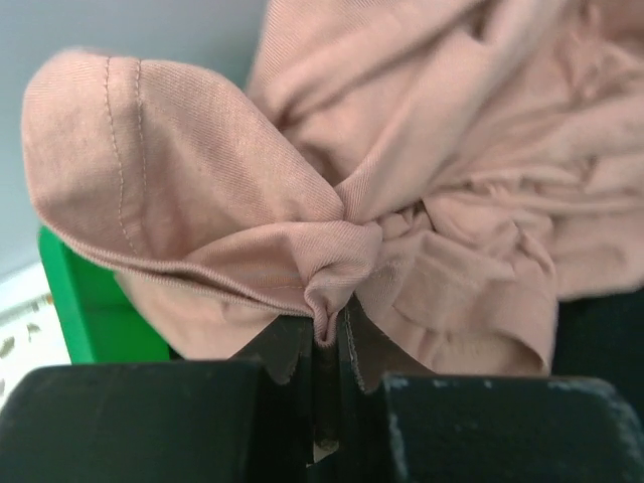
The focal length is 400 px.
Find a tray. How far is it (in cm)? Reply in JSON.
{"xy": [70, 312], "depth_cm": 16.0}
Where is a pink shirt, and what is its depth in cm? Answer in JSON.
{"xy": [423, 142], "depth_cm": 13.2}
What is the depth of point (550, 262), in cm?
15.5
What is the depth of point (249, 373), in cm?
3.5
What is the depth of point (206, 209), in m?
0.12
